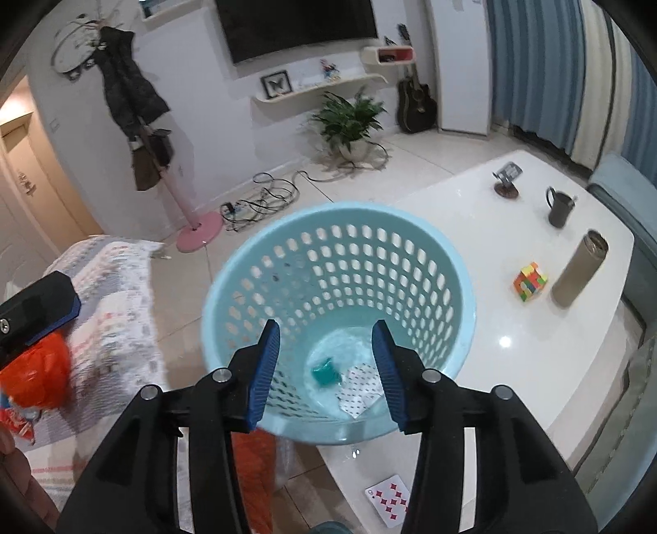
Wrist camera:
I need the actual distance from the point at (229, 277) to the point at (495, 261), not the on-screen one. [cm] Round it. 56 centimeters
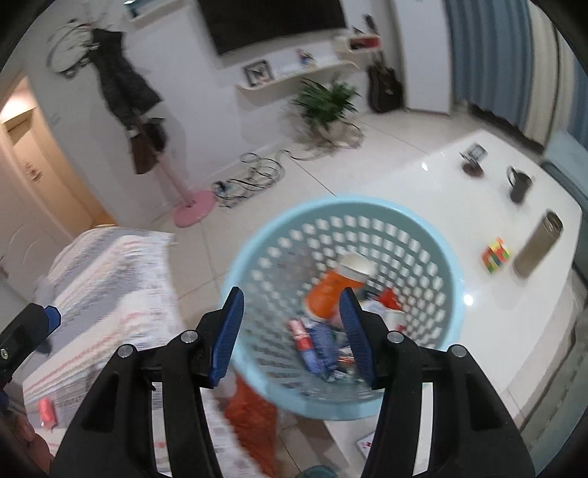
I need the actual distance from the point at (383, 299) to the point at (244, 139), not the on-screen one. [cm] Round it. 166 centimeters
